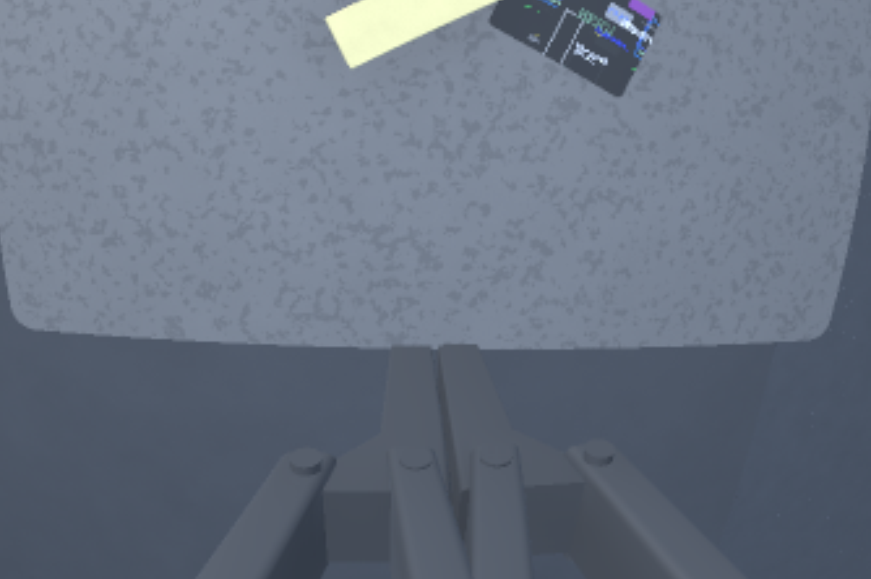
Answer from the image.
shift to point the fingers at the card at (575, 16):
Right: 9cm, up: 7cm.
the block at (413, 6) offset above or below gripper aim (wrist camera):
Up: 7cm.
point (259, 24) offset above or below gripper aim (wrist camera):
Up: 6cm.
L/R of point (259, 24) w.r.t. gripper:
Left.
depth to the card at (575, 16):
34cm.
required lateral move for point (275, 14):
Left.
in-hand camera vertical offset from the gripper's centerline to point (275, 14):
Up: 7cm.
